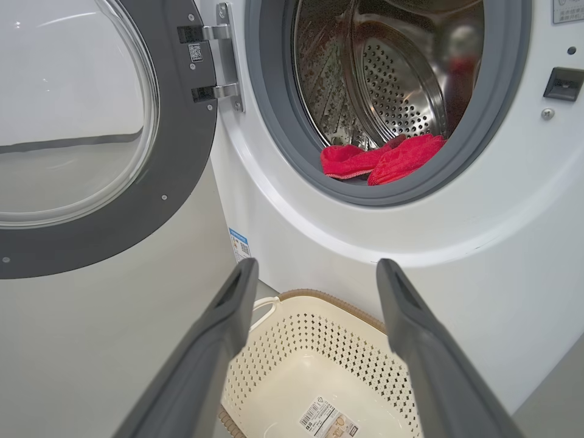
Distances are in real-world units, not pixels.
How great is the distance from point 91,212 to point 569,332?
0.56 metres

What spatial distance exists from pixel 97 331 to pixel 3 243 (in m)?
0.35

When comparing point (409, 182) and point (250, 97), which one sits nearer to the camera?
point (409, 182)

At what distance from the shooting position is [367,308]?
1.486 ft

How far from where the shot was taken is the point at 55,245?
386 mm

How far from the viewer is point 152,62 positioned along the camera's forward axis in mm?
390

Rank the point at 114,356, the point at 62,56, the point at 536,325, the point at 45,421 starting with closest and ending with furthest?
the point at 536,325 < the point at 62,56 < the point at 45,421 < the point at 114,356

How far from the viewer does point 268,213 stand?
530 mm

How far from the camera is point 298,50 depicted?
0.47 m

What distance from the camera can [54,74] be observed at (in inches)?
14.17

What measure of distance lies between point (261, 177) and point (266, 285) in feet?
0.88

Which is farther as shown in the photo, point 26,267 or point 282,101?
point 282,101

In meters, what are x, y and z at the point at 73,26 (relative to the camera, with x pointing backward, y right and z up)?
(-0.349, -0.242, 0.214)

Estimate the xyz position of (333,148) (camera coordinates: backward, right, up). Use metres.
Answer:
(-0.462, 0.063, 0.107)

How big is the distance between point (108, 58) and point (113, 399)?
1.669ft

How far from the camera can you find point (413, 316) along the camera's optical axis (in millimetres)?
77

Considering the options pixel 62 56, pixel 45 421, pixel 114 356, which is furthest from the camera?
pixel 114 356

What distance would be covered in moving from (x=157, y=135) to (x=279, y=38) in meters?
0.21

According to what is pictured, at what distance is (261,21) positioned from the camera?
1.301 ft

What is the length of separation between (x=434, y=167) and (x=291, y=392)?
415 millimetres

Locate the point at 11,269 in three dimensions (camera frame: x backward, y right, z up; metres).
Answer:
(-0.357, -0.334, -0.060)

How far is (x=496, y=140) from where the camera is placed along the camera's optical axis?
25.8cm
